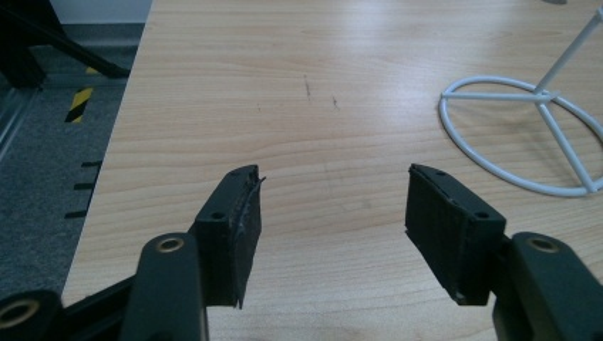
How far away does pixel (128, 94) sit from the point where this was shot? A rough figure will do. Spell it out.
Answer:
ten inches
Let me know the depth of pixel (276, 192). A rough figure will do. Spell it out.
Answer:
eight inches
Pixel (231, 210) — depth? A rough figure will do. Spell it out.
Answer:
three inches
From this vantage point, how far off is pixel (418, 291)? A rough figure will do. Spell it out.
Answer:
seven inches
